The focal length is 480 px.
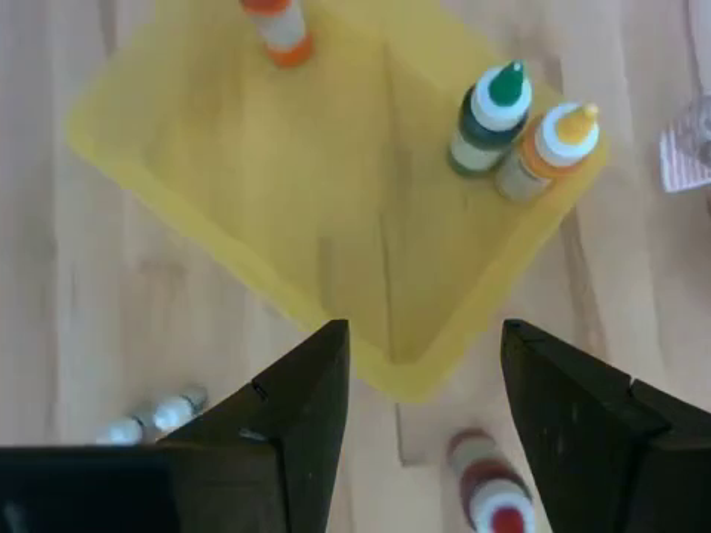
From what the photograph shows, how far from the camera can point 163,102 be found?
0.34 metres

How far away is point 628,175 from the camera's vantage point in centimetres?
31.1

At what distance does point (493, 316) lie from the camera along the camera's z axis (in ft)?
1.02

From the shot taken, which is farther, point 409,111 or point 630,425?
point 409,111

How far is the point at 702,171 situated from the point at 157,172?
347 mm

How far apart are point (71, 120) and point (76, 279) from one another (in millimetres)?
111

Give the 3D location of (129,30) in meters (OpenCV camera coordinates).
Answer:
(-0.158, -0.166, 0.347)

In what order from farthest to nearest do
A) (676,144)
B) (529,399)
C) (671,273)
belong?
(671,273)
(676,144)
(529,399)

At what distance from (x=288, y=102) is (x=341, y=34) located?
2.38 inches

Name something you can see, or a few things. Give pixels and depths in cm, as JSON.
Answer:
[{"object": "yellow-capped bottle", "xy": [556, 145], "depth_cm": 22.0}, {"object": "red-capped bottle", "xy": [489, 496], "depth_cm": 21.8}, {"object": "yellow tray", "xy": [228, 193], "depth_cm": 33.2}, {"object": "green-capped bottle", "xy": [489, 110], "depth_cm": 22.5}, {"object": "orange-capped bottle", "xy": [279, 30], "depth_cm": 29.2}]

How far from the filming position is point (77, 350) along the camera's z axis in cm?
33.3

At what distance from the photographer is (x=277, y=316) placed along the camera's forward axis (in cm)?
32.5

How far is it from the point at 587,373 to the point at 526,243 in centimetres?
20.5

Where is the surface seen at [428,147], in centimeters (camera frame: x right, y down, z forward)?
(5.0, -8.1, 32.3)

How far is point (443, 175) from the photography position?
32.1cm

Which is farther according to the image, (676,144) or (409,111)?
(409,111)

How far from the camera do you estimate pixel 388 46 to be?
1.083 ft

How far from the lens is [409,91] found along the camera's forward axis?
32.7 cm
